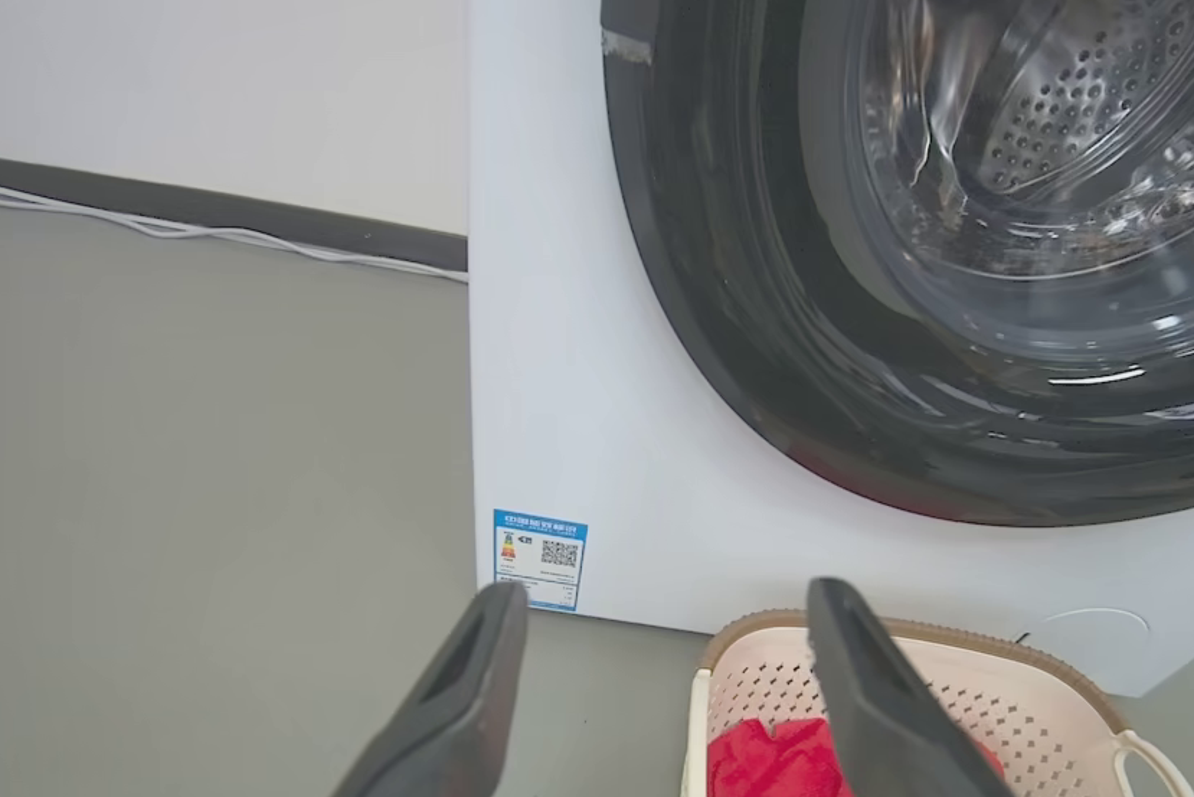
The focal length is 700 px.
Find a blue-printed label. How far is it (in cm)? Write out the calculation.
Position in the image: (537, 541)
Edges: (494, 555), (581, 567)
Span in pixels = √((581 - 494)² + (567 - 555)²) = 88 px
Actual span ≈ 6.8 cm
Distance from the camera = focal length × actual span / span in pixels = 700 × 6.8 / 88 = 54.1 cm
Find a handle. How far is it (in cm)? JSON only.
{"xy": [1132, 745], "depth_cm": 43.9}
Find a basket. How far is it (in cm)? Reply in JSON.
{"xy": [1017, 695], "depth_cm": 49.0}
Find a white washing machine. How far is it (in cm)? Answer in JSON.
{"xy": [1004, 303], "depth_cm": 38.5}
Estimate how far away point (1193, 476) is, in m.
0.408
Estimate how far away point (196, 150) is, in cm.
92.9
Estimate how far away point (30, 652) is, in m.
0.507
